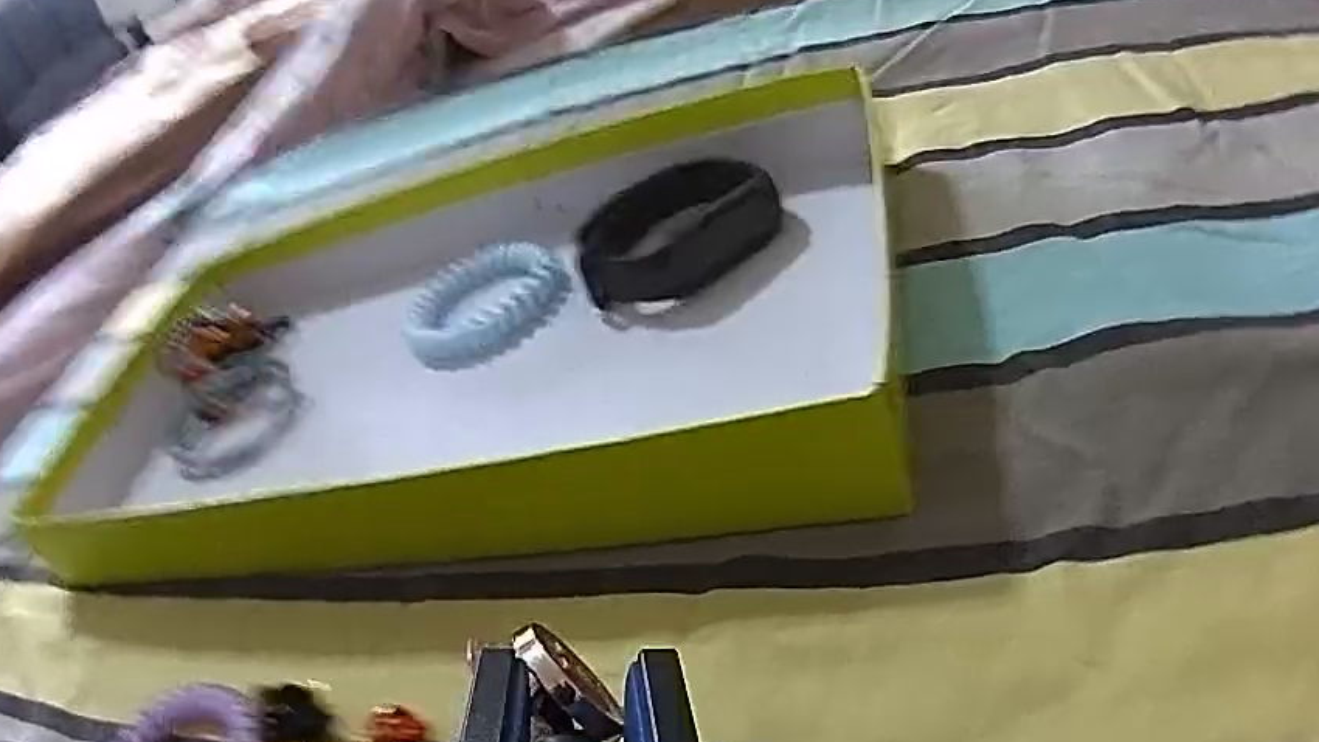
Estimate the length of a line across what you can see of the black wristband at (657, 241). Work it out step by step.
Real size ≈ 6.2 cm
Edge pixels: (582, 279), (774, 183)
Apparent size = √((774 − 582)² + (279 − 183)²) = 215 px
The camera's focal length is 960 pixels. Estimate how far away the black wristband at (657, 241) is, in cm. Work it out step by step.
Depth = focal length × real size ÷ apparent size = 960 × 6.2 ÷ 215 = 27.7 cm
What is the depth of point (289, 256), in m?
0.371
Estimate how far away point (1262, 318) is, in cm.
17.2
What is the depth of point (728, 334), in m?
0.248
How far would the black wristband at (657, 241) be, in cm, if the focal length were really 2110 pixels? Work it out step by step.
Depth = focal length × real size ÷ apparent size = 2110 × 6.2 ÷ 215 = 60.8 cm
